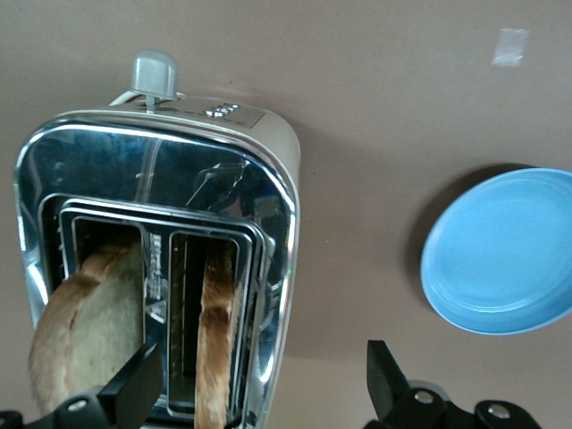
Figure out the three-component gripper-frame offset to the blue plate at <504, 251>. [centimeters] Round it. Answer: right 25, then up 1, then forward 22
